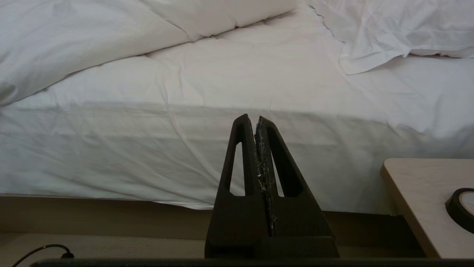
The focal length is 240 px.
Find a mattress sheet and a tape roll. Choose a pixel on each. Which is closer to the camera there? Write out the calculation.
Mattress sheet: pixel (117, 135), depth ≈ 43.0 cm
Tape roll: pixel (460, 203), depth ≈ 29.0 cm
Compare the depths: 29.0 < 43.0
Answer: tape roll
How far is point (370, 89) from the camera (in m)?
0.389
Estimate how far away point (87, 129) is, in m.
0.431
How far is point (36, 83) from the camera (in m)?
0.422
